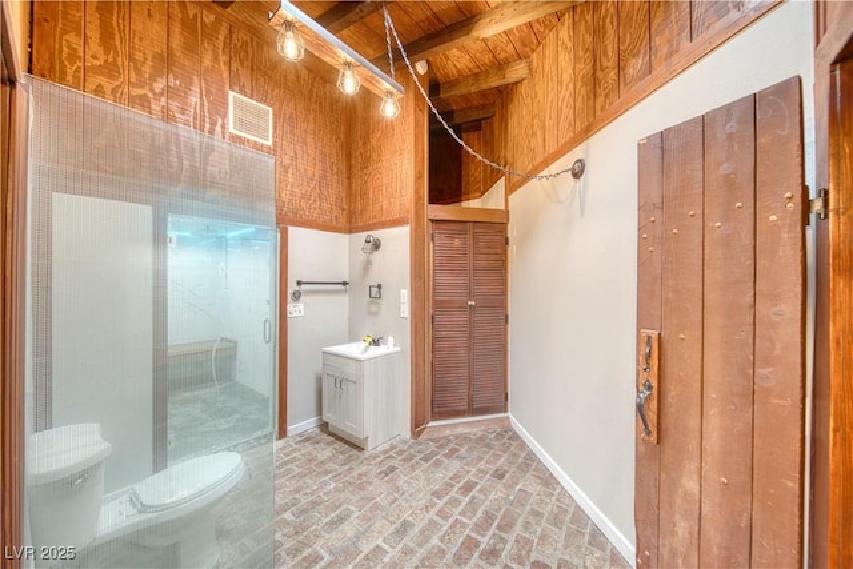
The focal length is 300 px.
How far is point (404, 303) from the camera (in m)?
2.902
